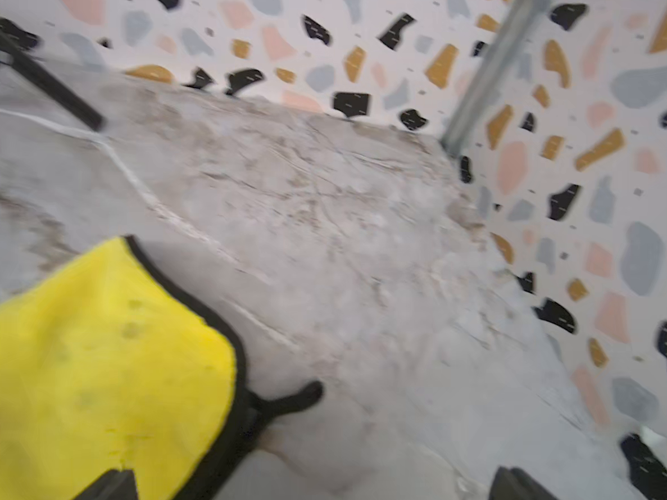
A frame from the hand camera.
How far ahead along the tool axis is the yellow cloth at <36, 398> from the TCP? Measure in cm. 8.1 cm.
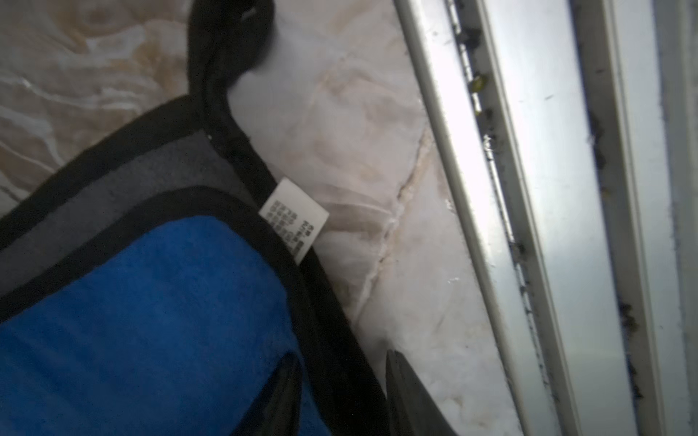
How far ahead along the tool axis is the metal rail from the TCP? Measure in cm. 1.4 cm.
